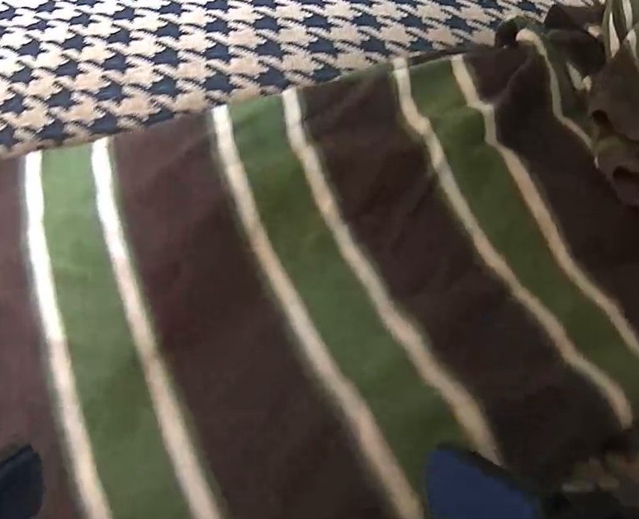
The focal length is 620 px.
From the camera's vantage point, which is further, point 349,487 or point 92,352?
point 92,352

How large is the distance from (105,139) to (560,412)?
0.635ft

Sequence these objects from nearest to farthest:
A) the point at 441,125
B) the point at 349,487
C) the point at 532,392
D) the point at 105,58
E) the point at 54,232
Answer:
the point at 349,487 → the point at 532,392 → the point at 54,232 → the point at 441,125 → the point at 105,58

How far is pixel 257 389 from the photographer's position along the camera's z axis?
0.176m

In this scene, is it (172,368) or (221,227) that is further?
(221,227)

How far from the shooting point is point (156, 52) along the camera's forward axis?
280 millimetres

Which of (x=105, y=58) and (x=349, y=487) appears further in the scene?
(x=105, y=58)

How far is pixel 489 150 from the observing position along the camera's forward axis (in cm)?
23.1

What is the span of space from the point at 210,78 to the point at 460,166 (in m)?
0.120

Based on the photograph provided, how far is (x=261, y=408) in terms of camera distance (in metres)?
0.172

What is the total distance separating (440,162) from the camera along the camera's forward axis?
231 millimetres

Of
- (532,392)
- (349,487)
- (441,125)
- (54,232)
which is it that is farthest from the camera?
(441,125)

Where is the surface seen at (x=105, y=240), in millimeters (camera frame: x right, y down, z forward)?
(-75, -7, 207)

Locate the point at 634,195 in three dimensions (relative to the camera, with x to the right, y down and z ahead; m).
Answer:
(0.126, -0.027, 0.222)

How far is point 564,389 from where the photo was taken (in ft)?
0.588

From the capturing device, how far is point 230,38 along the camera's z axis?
0.287 m

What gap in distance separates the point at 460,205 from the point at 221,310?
97 mm

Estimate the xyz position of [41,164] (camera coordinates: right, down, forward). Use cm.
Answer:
(-10.8, -3.9, 22.3)

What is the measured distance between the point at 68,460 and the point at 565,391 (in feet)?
0.498

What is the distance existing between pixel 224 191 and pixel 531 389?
0.413 feet

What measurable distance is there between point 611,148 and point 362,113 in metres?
0.104

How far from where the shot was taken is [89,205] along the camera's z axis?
21.4 centimetres

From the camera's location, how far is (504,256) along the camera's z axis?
0.214 meters
